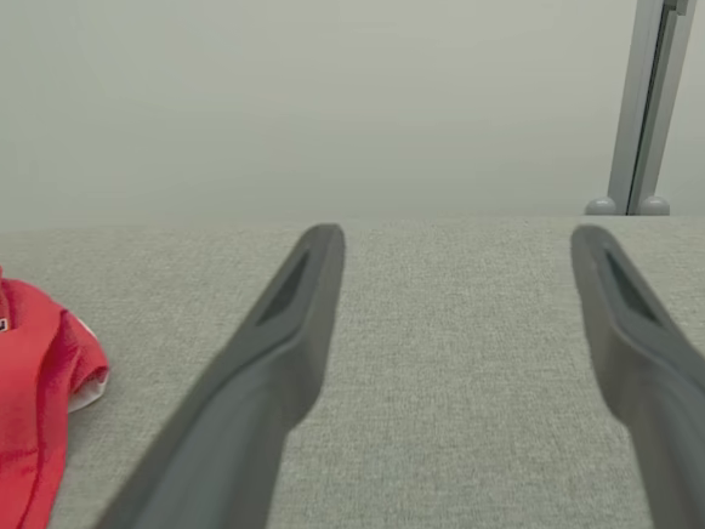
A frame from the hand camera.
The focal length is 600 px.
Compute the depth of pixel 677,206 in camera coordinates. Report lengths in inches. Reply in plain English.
Measured from the camera, pixel 677,206 is 27.2 inches away.
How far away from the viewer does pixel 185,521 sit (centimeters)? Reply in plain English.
Along the camera's viewing axis, pixel 185,521 is 6.4 centimeters out.
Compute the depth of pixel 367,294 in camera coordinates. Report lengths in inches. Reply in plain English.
Pixel 367,294 lies at roughly 13.7 inches from the camera.
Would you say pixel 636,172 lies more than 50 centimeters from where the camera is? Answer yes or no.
yes
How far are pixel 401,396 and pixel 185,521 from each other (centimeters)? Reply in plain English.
The Euclidean distance from pixel 401,396 to pixel 185,521 measures 21.7 centimeters.
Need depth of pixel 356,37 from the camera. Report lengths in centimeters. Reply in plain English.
The distance from the camera to pixel 356,37 is 63.0 centimeters.
